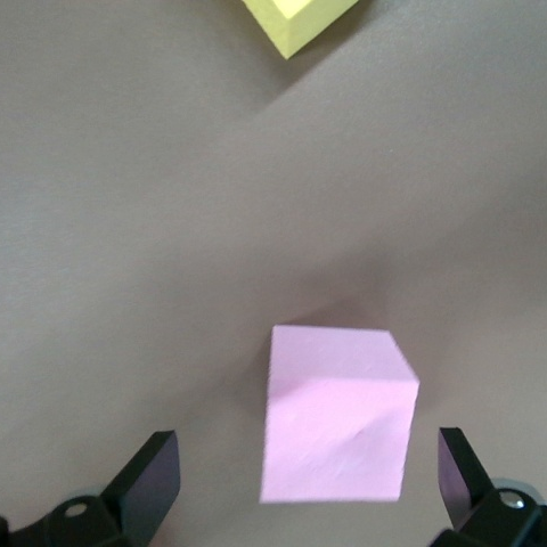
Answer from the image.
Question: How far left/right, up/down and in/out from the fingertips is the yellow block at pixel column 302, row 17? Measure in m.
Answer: 0.001 to the left, 0.148 up, 0.003 forward

